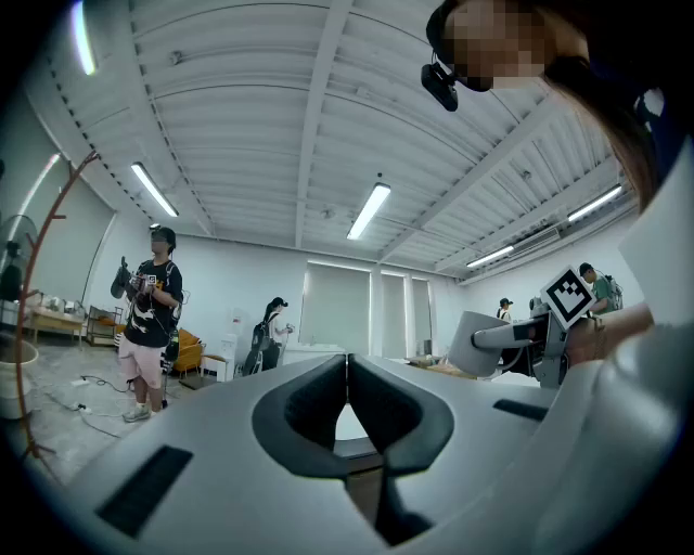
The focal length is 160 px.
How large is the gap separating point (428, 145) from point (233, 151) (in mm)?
2521

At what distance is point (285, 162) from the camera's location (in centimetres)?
189.5

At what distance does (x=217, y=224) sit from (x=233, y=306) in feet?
6.441

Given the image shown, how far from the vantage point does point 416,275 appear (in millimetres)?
4875

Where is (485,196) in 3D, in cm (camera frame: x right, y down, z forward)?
(232.7, -134.7, 213.2)

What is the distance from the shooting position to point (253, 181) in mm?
2163

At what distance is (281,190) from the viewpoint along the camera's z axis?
2.383 m

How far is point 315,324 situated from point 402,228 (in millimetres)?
2905

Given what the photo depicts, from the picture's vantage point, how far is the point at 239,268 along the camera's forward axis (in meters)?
3.419

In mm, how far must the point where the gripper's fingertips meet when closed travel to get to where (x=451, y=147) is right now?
2516

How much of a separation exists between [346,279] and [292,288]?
138.9cm

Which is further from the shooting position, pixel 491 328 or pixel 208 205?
pixel 208 205

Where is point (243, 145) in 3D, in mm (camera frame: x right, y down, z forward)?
(-1351, -1689, 1568)

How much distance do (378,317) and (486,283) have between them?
3.932 metres

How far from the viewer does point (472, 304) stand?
16.357ft

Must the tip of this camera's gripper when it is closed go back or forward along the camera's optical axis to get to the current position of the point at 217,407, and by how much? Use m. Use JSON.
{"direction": "back", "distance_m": 0.061}

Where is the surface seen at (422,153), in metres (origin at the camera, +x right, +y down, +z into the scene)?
(0.939, -1.551, 1.677)

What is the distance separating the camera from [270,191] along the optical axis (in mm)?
2391

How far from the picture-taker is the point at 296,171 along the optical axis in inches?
81.35

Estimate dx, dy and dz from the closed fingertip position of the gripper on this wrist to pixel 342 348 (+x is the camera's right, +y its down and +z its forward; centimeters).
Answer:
(-13.5, 153.9, 329.5)

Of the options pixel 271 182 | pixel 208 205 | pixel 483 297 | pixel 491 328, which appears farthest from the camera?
pixel 483 297

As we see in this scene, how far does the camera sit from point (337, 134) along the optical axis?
1547 mm

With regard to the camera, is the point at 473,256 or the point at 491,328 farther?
the point at 473,256

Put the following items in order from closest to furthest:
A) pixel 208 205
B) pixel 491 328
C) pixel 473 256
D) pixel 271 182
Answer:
1. pixel 491 328
2. pixel 271 182
3. pixel 208 205
4. pixel 473 256

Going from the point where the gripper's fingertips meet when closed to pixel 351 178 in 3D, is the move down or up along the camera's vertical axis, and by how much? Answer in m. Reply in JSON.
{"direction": "up", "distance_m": 1.472}

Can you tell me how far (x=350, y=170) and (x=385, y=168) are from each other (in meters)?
0.476

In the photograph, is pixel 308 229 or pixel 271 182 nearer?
pixel 271 182
